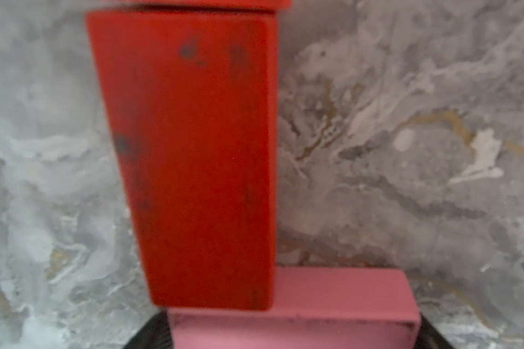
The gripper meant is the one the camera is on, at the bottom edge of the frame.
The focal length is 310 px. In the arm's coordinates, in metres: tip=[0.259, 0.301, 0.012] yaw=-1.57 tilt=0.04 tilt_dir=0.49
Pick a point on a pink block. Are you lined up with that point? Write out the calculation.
Pink block: pixel (335, 335)
Spot straight below the gripper: (291, 333)
Gap right in the image ≈ 0.010 m
Gap up in the image ≈ 0.017 m
Image right, in the arm's axes = (cos(yaw), sin(yaw)) = (cos(-1.57), sin(-1.57)) = (0.001, -1.000)
Image up, in the arm's axes = (-sin(yaw), cos(yaw)) = (1.000, 0.001)
Move = gap right × image right + gap up × image up = 0.010 × (0.001, -1.000) + 0.017 × (1.000, 0.001) = (0.017, -0.010) m
New position = tip + move = (0.259, 0.301) + (0.017, -0.010) = (0.276, 0.291) m
Distance to move = √(0.017² + (-0.010)²) = 0.01972 m
Lined up (within 0.02 m)? 0.01972 < 0.02, so yes
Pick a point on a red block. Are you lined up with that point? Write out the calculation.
Red block: pixel (187, 66)
Spot straight below the gripper: (291, 333)
Gap right in the image ≈ -0.017 m
Gap up in the image ≈ 0.077 m
Image right, in the arm's axes = (cos(yaw), sin(yaw)) = (cos(-1.57), sin(-1.57)) = (0.001, -1.000)
Image up, in the arm's axes = (-sin(yaw), cos(yaw)) = (1.000, 0.001)
Move = gap right × image right + gap up × image up = -0.017 × (0.001, -1.000) + 0.077 × (1.000, 0.001) = (0.077, 0.017) m
New position = tip + move = (0.259, 0.301) + (0.077, 0.017) = (0.336, 0.318) m
Distance to move = √(0.077² + 0.017²) = 0.079 m
Lined up (within 0.02 m)? 0.079 ≥ 0.02, so no
